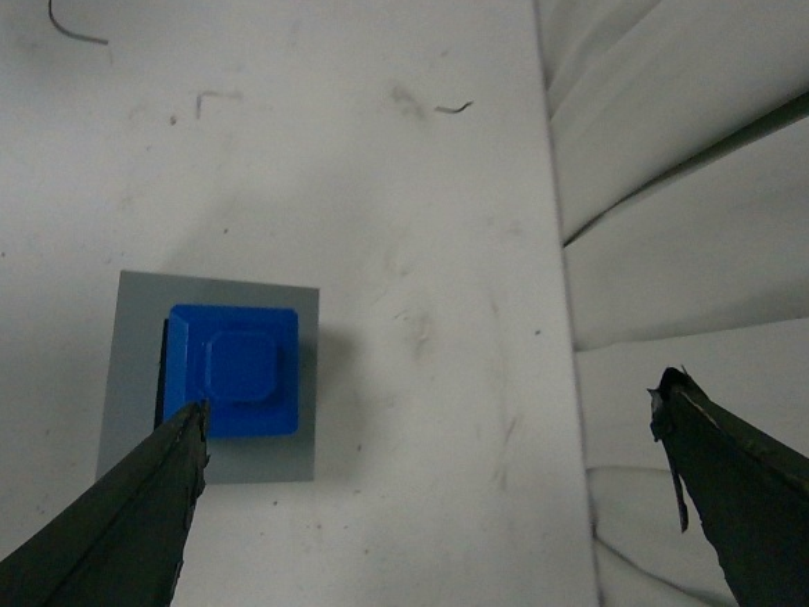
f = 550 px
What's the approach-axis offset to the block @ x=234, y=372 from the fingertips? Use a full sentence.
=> To be level with the block @ x=234, y=372, the gripper must still advance 6.1 cm.
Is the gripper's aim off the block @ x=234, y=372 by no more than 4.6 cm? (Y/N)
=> N
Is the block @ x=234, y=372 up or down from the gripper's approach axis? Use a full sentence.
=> In the gripper's own frame, the vertical direction toward the block @ x=234, y=372 is down.
